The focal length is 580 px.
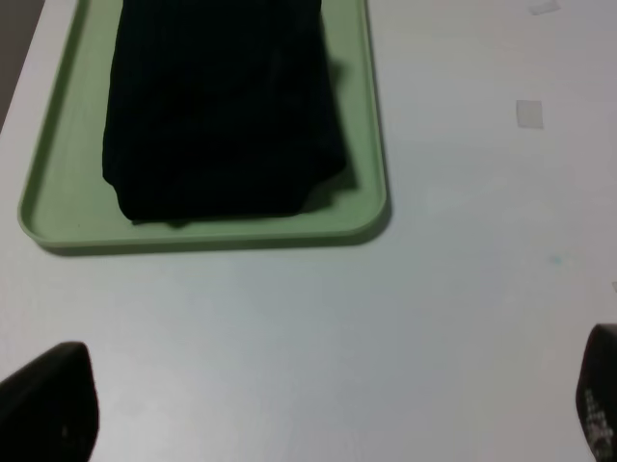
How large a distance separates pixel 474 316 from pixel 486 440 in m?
0.078

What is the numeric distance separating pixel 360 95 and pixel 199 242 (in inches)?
7.29

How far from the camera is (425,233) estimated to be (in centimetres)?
42.1

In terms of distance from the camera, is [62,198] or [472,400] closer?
[472,400]

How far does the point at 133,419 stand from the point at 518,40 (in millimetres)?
436

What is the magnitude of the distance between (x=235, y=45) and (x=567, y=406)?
323 mm

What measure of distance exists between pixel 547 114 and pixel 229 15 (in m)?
0.262

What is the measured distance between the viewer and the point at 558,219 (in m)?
0.422

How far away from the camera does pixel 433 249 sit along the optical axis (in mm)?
414

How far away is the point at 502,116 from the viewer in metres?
0.476

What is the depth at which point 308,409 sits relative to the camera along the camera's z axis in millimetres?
358

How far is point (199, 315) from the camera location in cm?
39.4

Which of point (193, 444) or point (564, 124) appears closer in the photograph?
point (193, 444)

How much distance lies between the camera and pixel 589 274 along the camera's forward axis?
1.309ft

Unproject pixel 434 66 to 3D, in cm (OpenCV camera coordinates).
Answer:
(11.0, -13.9, 50.9)

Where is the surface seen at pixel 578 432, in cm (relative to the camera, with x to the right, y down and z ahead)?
(15.8, 12.0, 34.6)

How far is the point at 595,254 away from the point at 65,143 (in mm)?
407

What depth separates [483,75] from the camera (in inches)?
19.74

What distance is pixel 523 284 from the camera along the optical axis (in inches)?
15.63

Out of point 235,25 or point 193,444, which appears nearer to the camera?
point 193,444

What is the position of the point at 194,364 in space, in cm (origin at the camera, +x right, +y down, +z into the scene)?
(-7.2, 8.8, 37.6)
